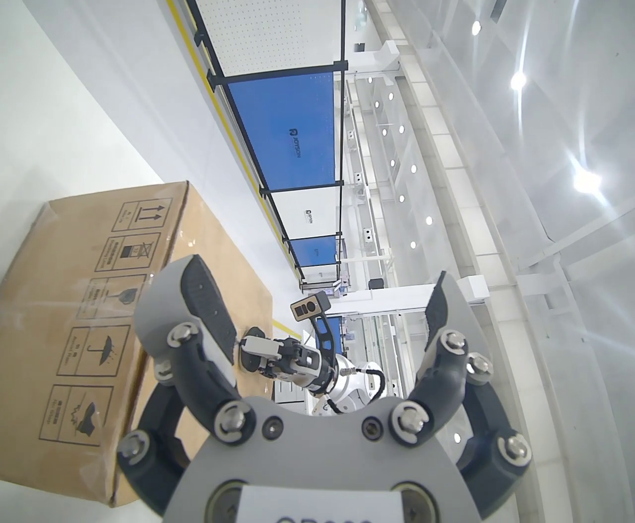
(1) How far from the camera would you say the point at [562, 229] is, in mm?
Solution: 3603 mm
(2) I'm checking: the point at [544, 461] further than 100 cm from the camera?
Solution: yes
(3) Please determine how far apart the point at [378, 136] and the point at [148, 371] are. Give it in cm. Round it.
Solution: 888 cm
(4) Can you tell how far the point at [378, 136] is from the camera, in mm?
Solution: 7720 mm
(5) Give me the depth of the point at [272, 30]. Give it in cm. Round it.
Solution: 169 cm
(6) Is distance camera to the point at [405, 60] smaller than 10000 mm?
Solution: yes
